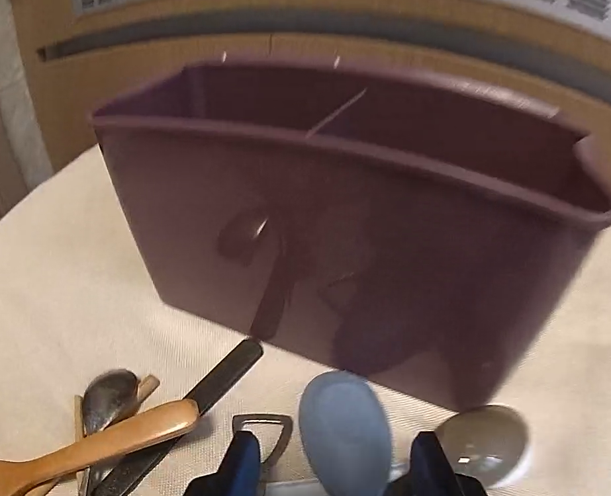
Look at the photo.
Compute the depth of the point at <208, 346> in camera coordinates.
184 mm.

Straight-line distance, the point at <486, 219> to the point at <400, 411>?
95 mm.

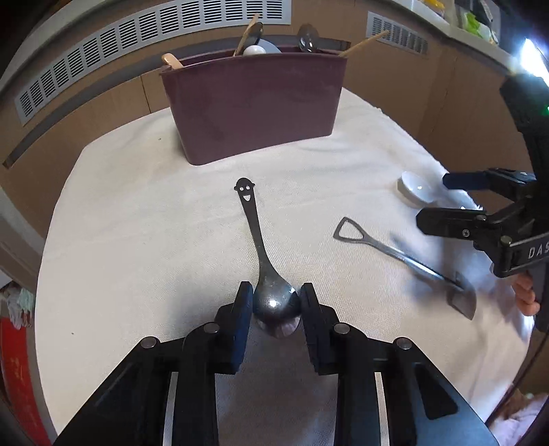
Compute the depth of the point at <231, 351> in camera coordinates.
68 mm.

Straight-line distance, the point at <114, 316> to the point at <355, 164>?
259 mm.

